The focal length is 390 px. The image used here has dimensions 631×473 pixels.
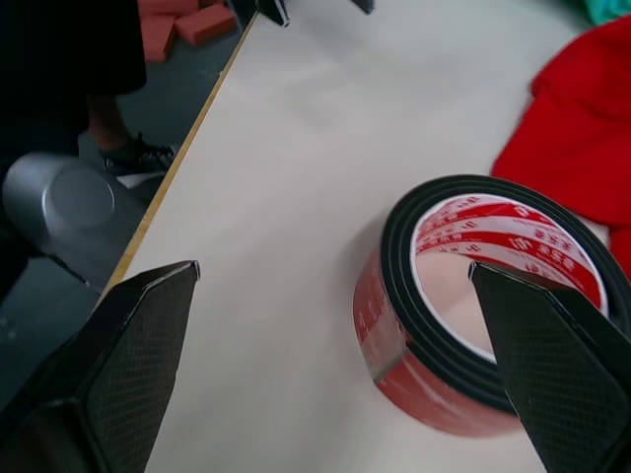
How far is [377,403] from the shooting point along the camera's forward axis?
0.154m

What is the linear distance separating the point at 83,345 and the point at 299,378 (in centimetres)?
10.9

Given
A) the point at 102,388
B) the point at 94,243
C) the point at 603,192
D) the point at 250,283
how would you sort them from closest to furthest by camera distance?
1. the point at 102,388
2. the point at 250,283
3. the point at 603,192
4. the point at 94,243

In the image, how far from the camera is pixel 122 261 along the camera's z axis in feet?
0.569

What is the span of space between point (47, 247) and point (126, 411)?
1.103ft

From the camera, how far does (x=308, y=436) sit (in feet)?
0.472

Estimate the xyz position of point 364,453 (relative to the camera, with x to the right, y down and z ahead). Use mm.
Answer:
(18, 82, 143)

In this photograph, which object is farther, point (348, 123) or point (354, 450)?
point (348, 123)

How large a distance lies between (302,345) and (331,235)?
0.058 m

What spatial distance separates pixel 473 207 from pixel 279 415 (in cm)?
11.8

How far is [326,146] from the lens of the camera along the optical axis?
229mm

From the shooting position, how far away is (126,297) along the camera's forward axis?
70 millimetres

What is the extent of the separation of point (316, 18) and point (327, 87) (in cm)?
8.4

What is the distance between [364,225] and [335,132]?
6.9cm

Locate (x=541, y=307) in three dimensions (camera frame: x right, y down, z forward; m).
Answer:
(0.043, 0.014, 0.072)

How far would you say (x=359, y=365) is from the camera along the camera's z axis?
0.161 meters

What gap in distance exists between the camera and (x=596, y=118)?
28.5 centimetres

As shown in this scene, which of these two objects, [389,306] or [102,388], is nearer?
[102,388]

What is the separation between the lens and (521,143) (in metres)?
0.256

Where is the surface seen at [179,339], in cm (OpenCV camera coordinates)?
(-3.2, 2.4, 8.9)

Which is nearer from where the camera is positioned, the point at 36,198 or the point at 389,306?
the point at 389,306

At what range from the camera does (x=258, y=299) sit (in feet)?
0.565

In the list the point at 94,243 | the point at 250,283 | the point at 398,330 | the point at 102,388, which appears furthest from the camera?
the point at 94,243
